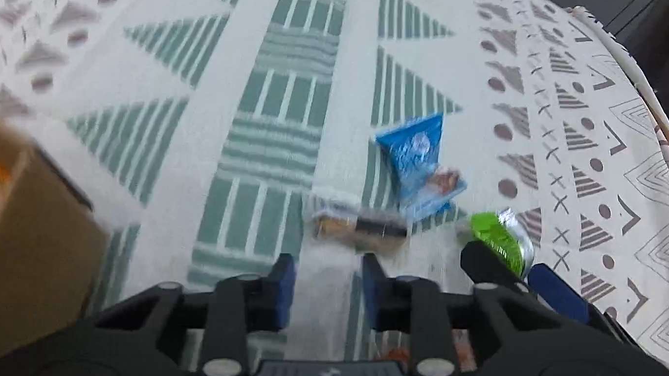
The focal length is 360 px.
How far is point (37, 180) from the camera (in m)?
0.081
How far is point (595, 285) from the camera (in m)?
0.221
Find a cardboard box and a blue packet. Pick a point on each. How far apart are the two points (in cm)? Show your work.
Cardboard box: pixel (36, 265), depth: about 8.7 cm
Blue packet: pixel (411, 146), depth: about 20.7 cm
Difference across the image: about 15.0 cm
Depth difference = 20.7 - 8.7 = 12.0 cm
Total distance = sqrt(difference across the image^2 + depth difference^2) = sqrt(15.0^2 + 12.0^2) = 19.2 cm
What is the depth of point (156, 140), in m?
0.187
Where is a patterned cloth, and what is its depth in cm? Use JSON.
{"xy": [210, 60], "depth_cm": 22.0}
